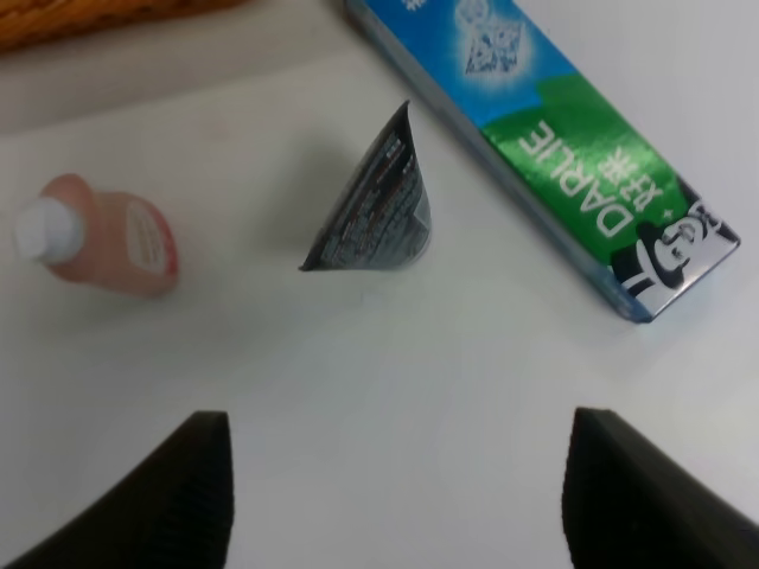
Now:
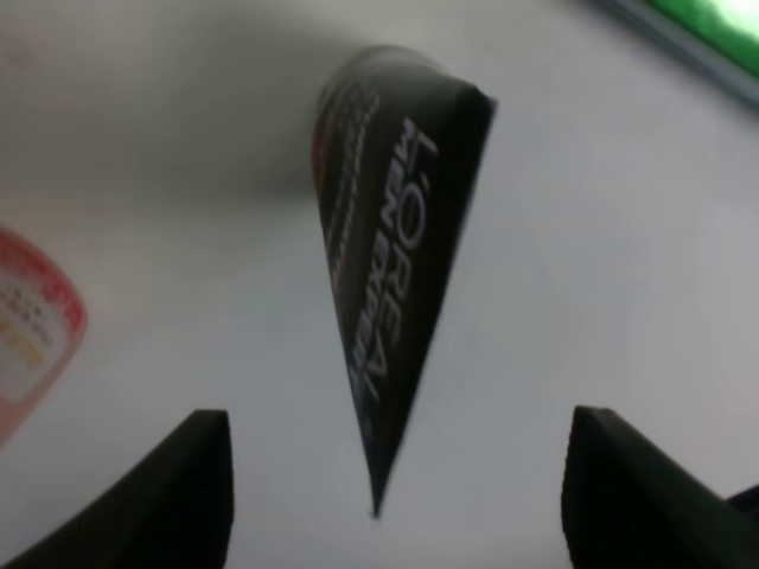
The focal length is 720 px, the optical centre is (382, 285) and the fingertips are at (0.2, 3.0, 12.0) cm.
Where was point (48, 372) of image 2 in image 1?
[149, 272]
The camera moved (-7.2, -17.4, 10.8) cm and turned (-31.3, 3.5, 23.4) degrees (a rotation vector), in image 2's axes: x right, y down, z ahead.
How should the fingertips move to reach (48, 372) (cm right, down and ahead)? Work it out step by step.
In image 1: (149, 272)
Lens distortion: small
Without the rotation = (149, 272) rotated by (31.3, -3.5, -23.4) degrees = (-8, -32)
Shift in y = -32 - 372 = -404 px
Pixels from centre = -32 - 285 = -317 px
Depth = (focal length * move down - pixels from centre * move ahead) / shift = (720 * (-17.4) - (-317) * 10.8) / (-404) = (-12528 - (-3423.6)) / (-404) = -9104.4 / (-404) = 22.5 cm
Right of the camera = (x - centre x) * depth / focal length = (48 - 382) * 22.5 / 720 = -10.4 cm
Down from the camera = (y - centre y) * depth / focal length = (372 - 285) * 22.5 / 720 = 2.7 cm
From the fingertips = (right, down, depth) - fingertips = (-10.4, 2.7, 22.5) - (0.2, 3.0, 12.0) = (-10.6, -0.3, 10.5) cm
Between the fingers? no
